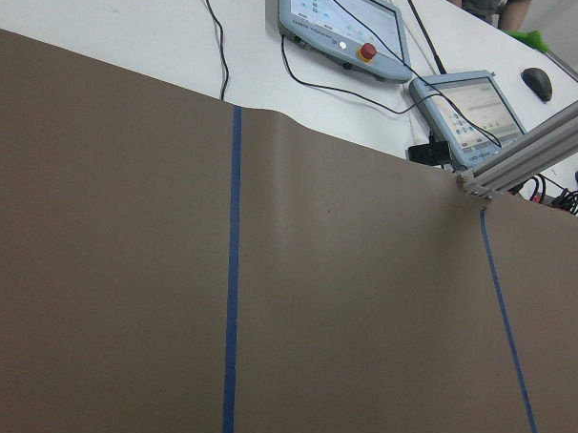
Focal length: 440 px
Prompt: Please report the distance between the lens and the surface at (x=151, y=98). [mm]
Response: The depth is 473 mm.

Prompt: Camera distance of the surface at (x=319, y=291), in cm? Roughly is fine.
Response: I'd estimate 47 cm.

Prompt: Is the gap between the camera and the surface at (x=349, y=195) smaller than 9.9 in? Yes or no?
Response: No.

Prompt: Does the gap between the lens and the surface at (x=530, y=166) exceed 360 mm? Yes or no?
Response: Yes.

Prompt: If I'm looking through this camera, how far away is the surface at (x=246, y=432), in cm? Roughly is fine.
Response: Maybe 37 cm.

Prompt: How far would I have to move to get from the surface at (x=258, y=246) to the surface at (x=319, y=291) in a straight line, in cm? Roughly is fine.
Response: I'd say 8 cm.

